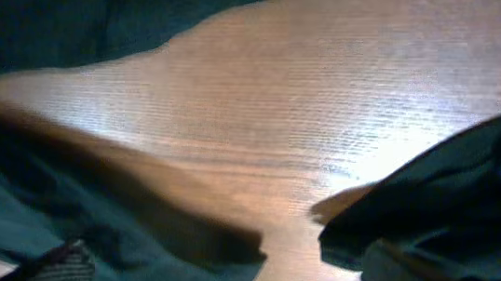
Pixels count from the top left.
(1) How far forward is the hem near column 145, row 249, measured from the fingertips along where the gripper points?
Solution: About 10.6 cm.
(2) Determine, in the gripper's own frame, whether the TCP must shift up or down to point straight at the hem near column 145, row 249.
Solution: Down.
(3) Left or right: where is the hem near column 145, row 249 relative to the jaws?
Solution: Left.
